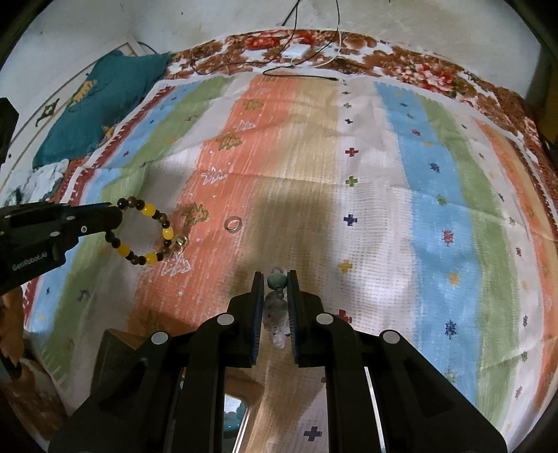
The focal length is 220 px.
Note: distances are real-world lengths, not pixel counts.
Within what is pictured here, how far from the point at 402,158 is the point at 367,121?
0.12 meters

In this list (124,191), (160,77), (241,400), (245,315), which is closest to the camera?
(245,315)

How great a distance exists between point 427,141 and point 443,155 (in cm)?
4.8

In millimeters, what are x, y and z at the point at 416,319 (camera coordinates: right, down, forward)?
(140, 93, 172)

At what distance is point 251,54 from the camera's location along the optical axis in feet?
1.87

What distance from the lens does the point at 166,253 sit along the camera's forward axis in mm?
236

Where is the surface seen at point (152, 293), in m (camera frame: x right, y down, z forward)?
(-0.144, 0.076, 0.208)

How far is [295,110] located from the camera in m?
0.37

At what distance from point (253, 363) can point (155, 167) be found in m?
0.34

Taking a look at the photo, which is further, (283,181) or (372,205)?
(283,181)

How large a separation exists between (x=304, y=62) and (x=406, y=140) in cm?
45.3

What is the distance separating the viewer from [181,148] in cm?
33.0

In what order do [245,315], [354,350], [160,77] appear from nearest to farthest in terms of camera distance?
[354,350]
[245,315]
[160,77]

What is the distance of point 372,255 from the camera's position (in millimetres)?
211

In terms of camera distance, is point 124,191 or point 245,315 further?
point 124,191

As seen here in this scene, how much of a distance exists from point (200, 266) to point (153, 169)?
0.660ft

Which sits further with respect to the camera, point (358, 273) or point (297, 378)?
point (358, 273)

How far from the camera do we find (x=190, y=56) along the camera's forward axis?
0.62 m

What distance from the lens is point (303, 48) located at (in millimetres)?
554

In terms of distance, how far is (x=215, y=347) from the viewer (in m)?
0.06

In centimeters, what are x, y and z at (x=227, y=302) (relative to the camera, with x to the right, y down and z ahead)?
(-5.2, 7.5, 20.3)

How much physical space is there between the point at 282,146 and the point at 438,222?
9.77 inches

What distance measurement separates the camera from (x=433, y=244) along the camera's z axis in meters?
0.21
